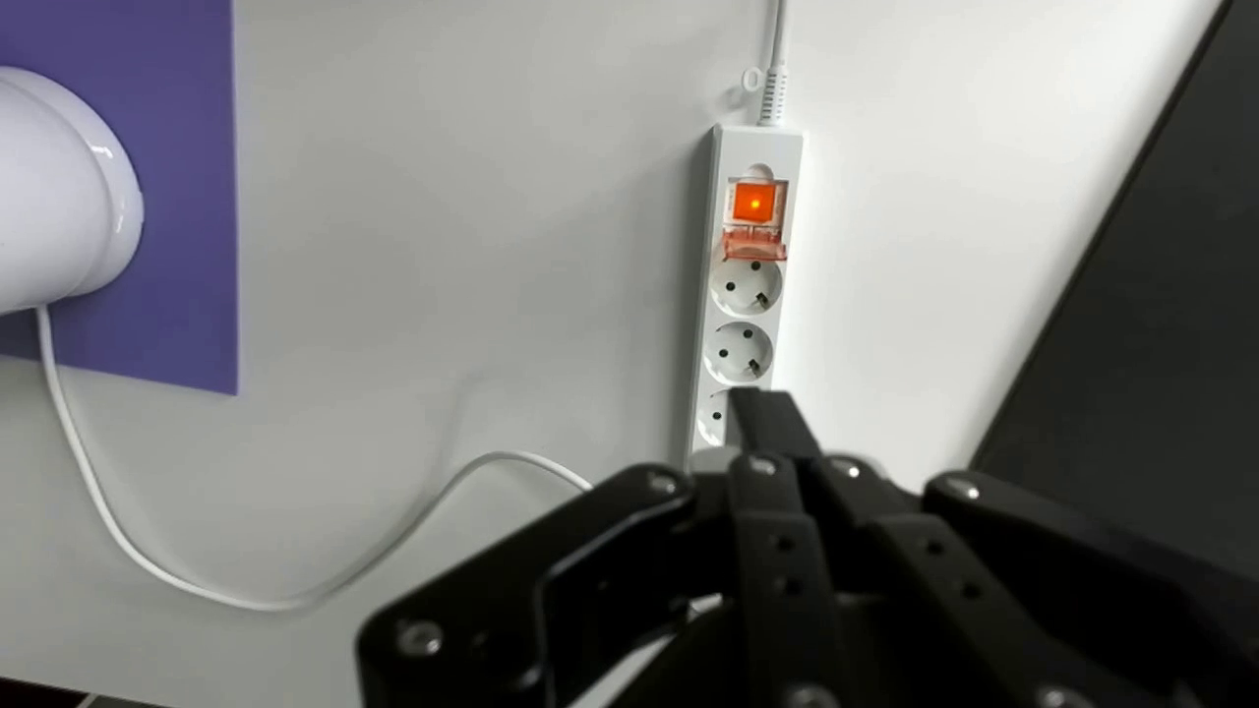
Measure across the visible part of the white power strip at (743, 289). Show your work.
Actual size ~ 4.7 cm
Edges: (704, 286), (782, 293)
Size in the image = sqrt((782 - 704)**2 + (293 - 286)**2) = 78 px
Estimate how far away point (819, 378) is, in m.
0.467
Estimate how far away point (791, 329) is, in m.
0.456
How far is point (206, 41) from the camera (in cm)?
40.8
